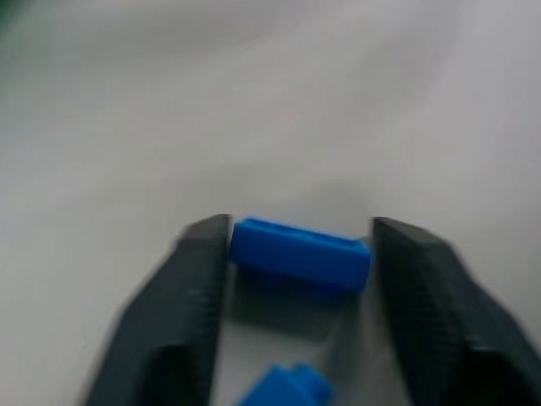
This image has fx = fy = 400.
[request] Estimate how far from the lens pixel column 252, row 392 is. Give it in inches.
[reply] 2.9 in
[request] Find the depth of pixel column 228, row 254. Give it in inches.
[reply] 3.8 in
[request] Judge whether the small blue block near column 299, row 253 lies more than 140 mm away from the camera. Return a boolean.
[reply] false
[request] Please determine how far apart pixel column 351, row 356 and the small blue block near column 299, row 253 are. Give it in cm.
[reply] 2.7 cm
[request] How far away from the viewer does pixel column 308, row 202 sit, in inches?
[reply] 4.3 in
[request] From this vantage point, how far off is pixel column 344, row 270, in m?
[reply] 0.091 m
